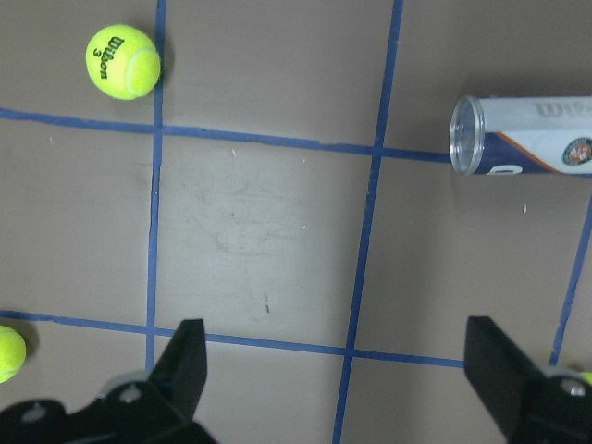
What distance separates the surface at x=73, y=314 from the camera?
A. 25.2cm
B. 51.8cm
B
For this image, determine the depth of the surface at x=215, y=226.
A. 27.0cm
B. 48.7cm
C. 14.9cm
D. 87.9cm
B
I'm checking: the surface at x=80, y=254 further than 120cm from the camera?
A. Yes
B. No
B
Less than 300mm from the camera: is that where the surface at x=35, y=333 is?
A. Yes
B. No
B
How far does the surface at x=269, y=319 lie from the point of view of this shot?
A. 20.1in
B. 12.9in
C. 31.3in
A
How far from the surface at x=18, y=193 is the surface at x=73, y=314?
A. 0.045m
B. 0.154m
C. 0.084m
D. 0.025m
B
